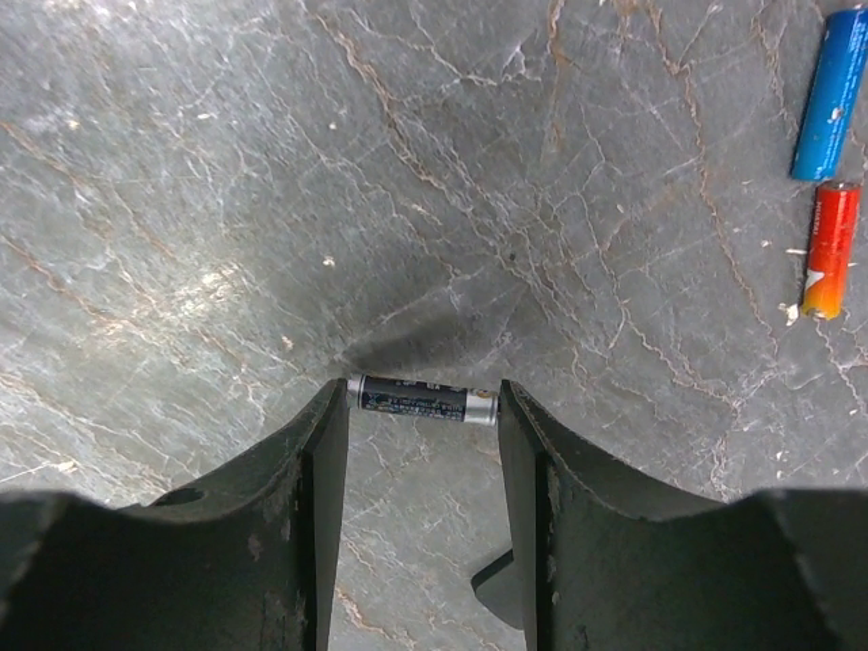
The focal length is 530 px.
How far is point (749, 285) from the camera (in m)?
0.17
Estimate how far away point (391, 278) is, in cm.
14.6
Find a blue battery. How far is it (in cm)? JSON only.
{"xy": [836, 77], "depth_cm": 13.9}
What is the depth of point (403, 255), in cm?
14.4
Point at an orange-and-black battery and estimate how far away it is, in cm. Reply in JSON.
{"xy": [836, 210], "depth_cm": 15.6}
